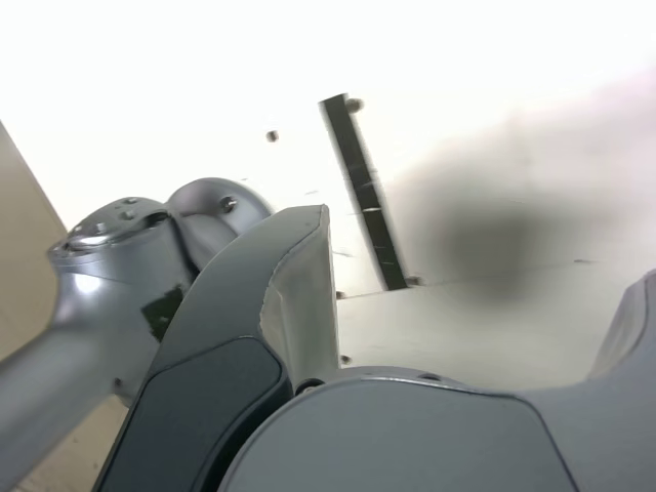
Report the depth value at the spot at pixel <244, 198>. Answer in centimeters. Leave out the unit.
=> 30.3
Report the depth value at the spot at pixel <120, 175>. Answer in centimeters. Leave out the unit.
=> 33.5
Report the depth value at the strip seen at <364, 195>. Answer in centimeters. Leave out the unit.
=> 28.6
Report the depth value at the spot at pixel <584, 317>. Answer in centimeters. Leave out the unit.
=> 28.2
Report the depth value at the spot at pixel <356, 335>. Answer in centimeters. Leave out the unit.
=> 34.2
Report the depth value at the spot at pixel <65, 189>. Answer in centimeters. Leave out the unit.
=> 35.7
